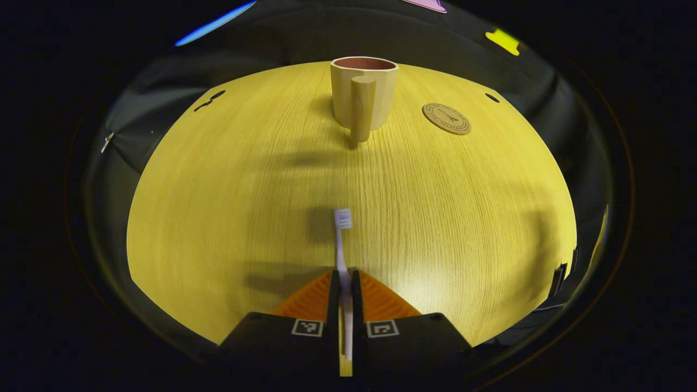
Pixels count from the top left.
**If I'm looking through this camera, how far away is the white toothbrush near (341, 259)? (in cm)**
14.4 cm

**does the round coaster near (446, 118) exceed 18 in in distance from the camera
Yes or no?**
No

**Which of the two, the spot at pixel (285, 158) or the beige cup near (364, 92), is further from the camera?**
The spot at pixel (285, 158)

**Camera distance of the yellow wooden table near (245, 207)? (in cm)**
16.6 cm

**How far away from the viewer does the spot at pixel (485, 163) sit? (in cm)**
18.9 cm

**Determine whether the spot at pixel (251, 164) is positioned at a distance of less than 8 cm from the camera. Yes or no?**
No

